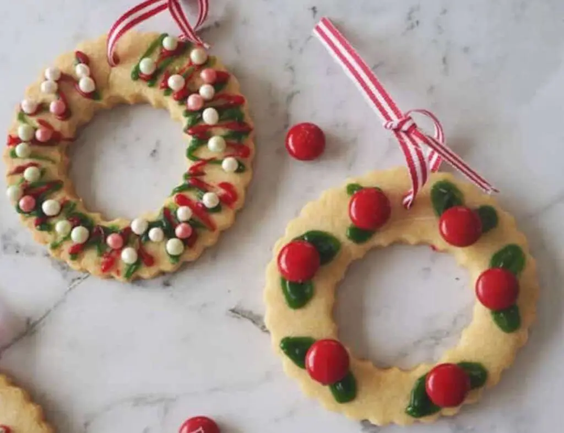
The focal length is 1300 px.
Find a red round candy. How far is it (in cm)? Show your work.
Pixel: (327, 361)
Opposite edges: (325, 340), (329, 384)
Span in pixels = √((329 − 325)² + (384 − 340)²) = 44 px
Actual span ≈ 1.4 cm
Distance from the camera = focal length × actual span ÷ span in pixels = 1300 × 1.4 ÷ 44 = 41.4 cm
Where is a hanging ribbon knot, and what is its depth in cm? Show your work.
Pixel: (396, 118)
Opposite edges: (317, 25), (488, 192)
Span in pixels = √((488 − 317)² + (192 − 25)²) = 239 px
Actual span ≈ 7.6 cm
Distance from the camera = focal length × actual span ÷ span in pixels = 1300 × 7.6 ÷ 239 = 41.3 cm
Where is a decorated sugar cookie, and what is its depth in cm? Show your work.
Pixel: (383, 227)
Opposite edges: (326, 19), (400, 422)
Span in pixels = √((400 − 326)² + (422 − 19)²) = 410 px
Actual span ≈ 12.9 cm
Distance from the camera = focal length × actual span ÷ span in pixels = 1300 × 12.9 ÷ 410 = 40.9 cm
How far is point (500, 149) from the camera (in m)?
0.426
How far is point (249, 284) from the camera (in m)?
0.426
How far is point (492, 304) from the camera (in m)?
0.404
